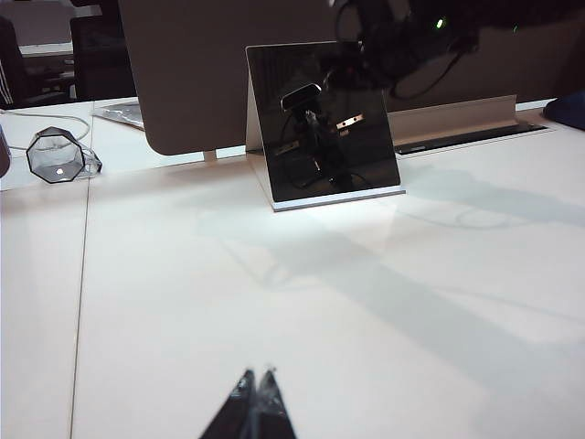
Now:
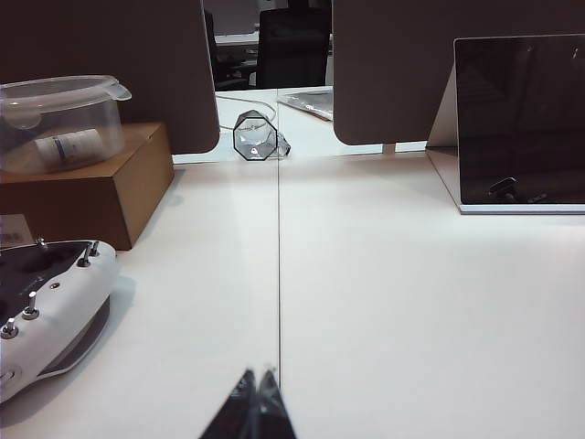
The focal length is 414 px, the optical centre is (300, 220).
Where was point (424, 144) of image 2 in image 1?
[243, 148]
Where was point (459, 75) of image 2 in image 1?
[255, 82]
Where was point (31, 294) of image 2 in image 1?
out of view
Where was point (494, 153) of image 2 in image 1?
[297, 151]
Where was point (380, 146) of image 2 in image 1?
[201, 154]
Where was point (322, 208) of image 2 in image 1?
[136, 224]
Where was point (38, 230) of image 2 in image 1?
out of view
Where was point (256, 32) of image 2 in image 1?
[71, 41]
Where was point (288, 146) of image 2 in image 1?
[99, 163]
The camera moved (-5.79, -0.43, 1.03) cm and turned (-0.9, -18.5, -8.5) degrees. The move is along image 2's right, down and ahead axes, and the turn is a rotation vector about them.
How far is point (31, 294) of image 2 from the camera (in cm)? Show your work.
In image 1: out of view, so can't triangulate
Estimated depth ~ 30.9 cm
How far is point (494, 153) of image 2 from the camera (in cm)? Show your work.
In image 1: (297, 151)
Lens distortion: small
With the camera's turn undone = (297, 151) rotated by (0.9, 18.5, 8.5) degrees = (447, 151)
Parallax in x = 447 - 494 = -47 px
Pixels from centre = 447 - 300 = 147 px
Depth = (focal length * move right - pixels from centre * move ahead) / parallax = (414 * (-5.79) - 147 * 1.03) / (-47) = (-2397.06 - 151.41) / (-47) = -2548.47 / (-47) = 54.2 cm
